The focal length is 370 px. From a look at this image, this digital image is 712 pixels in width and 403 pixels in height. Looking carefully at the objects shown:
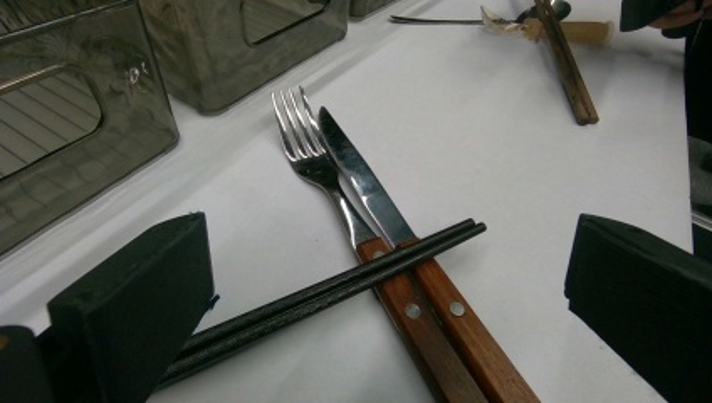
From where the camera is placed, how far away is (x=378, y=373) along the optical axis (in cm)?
13.6

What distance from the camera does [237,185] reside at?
7.36 inches

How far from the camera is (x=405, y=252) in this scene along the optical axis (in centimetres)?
15.5

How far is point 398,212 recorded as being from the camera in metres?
0.180

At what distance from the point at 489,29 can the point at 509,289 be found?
0.914 ft

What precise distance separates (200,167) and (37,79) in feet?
0.247

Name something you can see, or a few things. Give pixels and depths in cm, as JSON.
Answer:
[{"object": "knife", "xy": [361, 178], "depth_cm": 19.2}, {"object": "fork", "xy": [314, 160], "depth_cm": 19.9}, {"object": "black chopsticks", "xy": [336, 294], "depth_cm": 14.2}]

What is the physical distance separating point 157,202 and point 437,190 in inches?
5.63

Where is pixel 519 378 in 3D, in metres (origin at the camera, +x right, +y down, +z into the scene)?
(0.059, 0.064, 0.130)

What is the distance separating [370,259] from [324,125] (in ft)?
0.312

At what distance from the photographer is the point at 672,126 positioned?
10.73 inches

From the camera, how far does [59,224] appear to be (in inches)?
6.32

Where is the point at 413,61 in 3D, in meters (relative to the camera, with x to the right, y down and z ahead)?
(0.046, -0.113, 0.292)

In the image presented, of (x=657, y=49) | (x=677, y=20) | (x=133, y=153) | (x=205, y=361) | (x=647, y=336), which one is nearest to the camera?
(x=647, y=336)

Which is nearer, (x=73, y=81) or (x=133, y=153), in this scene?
(x=133, y=153)

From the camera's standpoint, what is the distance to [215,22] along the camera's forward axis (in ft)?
0.604

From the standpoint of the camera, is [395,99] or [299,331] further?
[395,99]

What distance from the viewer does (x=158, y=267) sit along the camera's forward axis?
6.6cm
